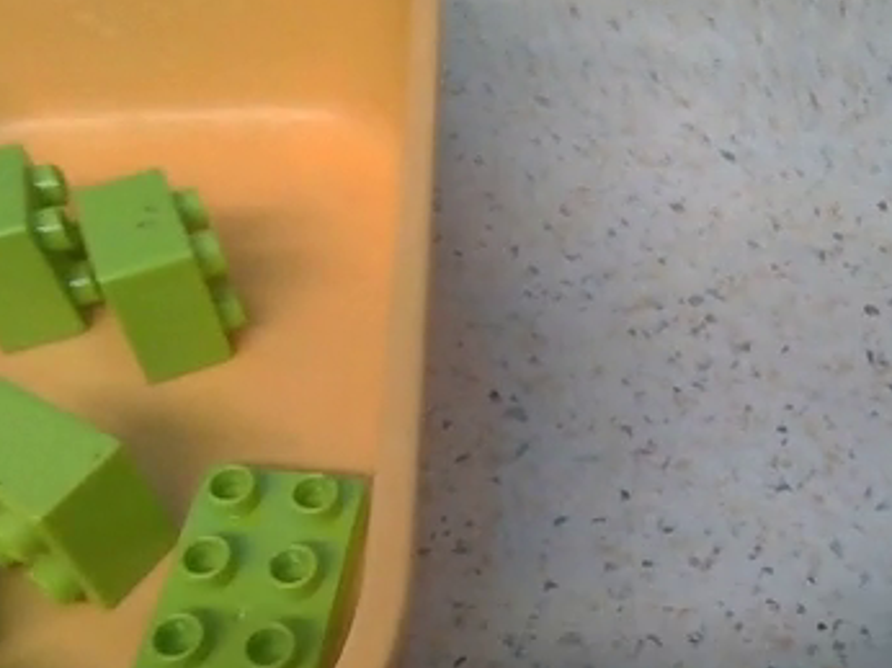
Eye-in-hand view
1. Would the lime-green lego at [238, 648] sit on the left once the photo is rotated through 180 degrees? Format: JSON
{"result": "no"}
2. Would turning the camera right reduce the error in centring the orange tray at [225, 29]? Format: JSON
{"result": "no"}
